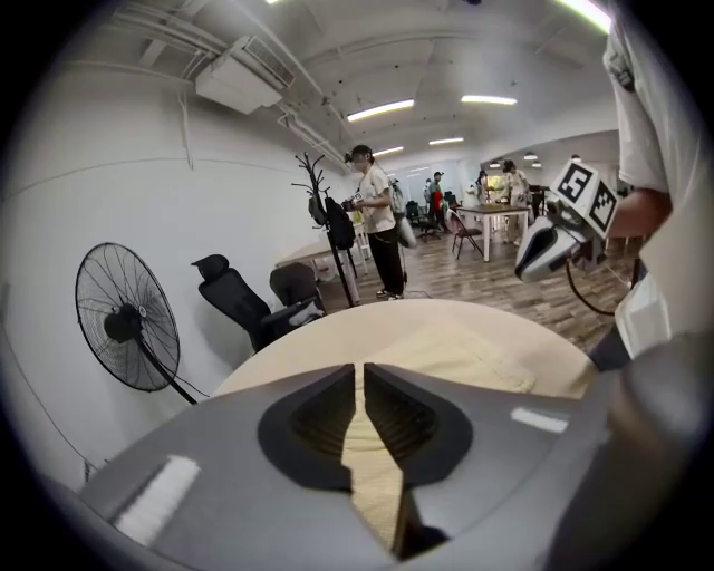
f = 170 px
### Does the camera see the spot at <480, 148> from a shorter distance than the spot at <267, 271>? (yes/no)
No.

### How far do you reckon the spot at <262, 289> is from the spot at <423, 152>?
Around 5.84 metres.

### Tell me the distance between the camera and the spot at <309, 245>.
Around 2.61 metres.

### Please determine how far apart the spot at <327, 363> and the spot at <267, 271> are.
Around 1.85 metres.

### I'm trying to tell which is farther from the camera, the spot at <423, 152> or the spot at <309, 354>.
The spot at <423, 152>.

